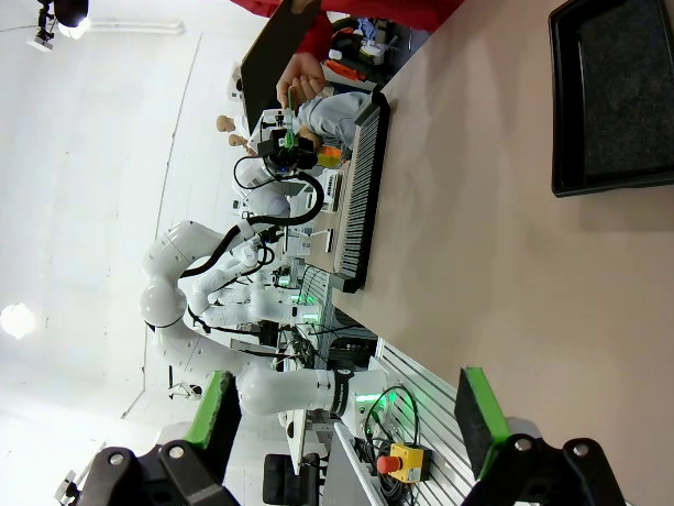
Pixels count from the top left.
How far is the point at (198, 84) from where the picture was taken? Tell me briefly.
The point at (198, 84) appears at a camera distance of 470.2 centimeters.
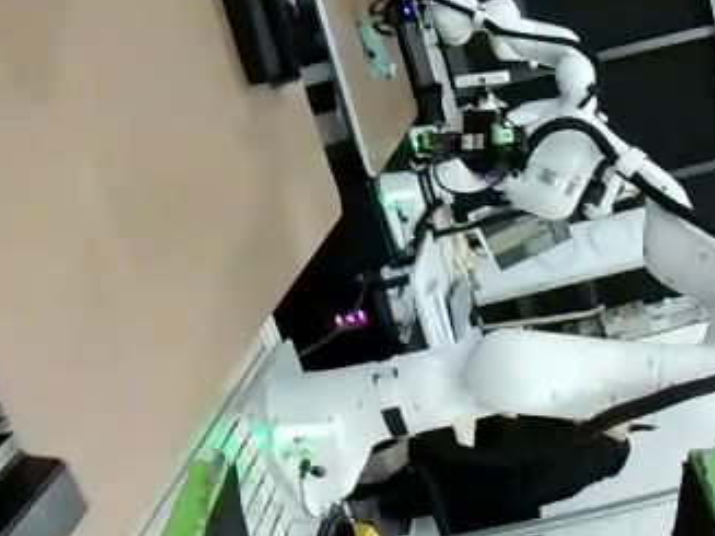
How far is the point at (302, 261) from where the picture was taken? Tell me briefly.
The point at (302, 261) appears at a camera distance of 94.2 centimeters.
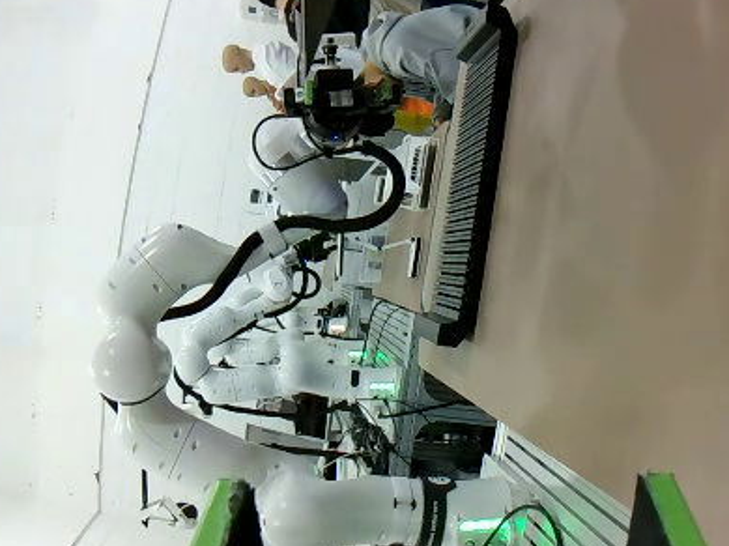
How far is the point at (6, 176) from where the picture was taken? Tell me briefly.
The point at (6, 176) appears at a camera distance of 478.3 centimeters.
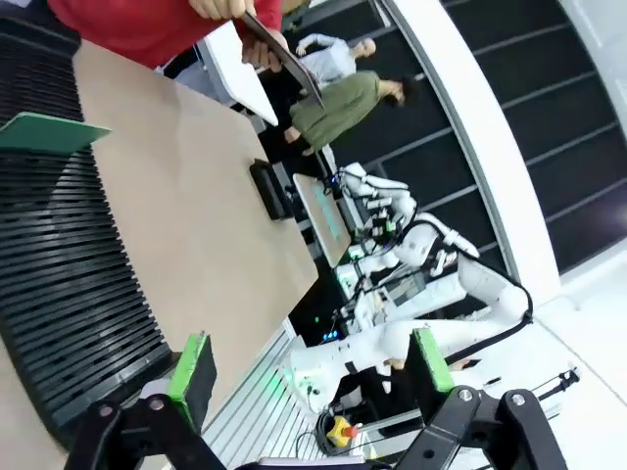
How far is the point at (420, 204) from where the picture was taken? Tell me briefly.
The point at (420, 204) appears at a camera distance of 476.0 centimeters.
